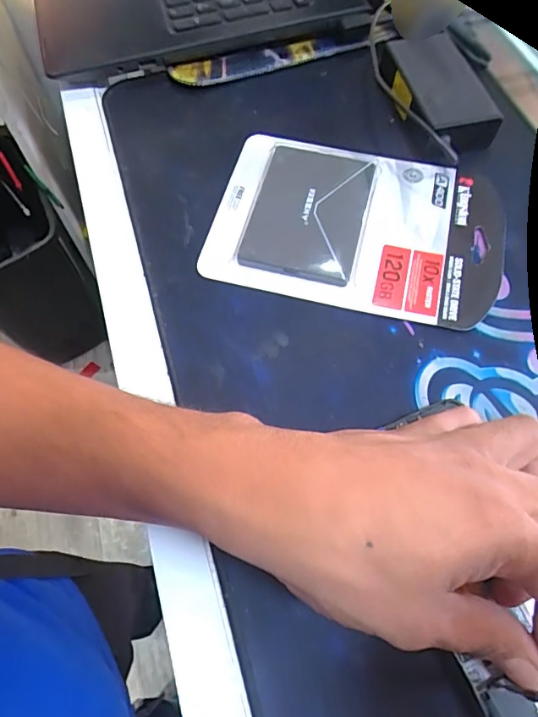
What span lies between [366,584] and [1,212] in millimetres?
1448

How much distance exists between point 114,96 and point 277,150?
14.0 centimetres

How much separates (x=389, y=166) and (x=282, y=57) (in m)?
0.14

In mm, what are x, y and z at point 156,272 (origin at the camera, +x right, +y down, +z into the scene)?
(-68, -52, 288)

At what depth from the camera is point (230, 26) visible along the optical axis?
0.36m

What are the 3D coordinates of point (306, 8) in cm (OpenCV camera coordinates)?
(3.0, -27.6, 37.3)

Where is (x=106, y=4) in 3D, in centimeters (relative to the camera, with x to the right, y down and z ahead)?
(-16.9, -36.6, 48.9)

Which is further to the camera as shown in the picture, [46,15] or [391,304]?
[46,15]

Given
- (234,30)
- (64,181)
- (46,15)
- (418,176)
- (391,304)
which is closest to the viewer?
(391,304)

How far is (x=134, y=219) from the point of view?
0.31m

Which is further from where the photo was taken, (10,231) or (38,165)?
(10,231)

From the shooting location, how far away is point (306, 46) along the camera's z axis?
14.82 inches

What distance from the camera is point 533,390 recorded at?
0.838 ft

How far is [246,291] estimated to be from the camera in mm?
285

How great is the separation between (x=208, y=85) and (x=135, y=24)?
248 mm

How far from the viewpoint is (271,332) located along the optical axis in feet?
0.88

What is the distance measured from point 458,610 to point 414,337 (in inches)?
5.64

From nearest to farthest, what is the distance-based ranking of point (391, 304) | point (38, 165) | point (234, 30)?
point (391, 304), point (234, 30), point (38, 165)

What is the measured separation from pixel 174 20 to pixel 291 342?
0.29 m

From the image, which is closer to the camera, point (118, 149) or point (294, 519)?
point (294, 519)

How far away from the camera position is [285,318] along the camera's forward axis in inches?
10.75

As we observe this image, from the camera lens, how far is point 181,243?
300mm

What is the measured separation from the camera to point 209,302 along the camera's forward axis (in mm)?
281
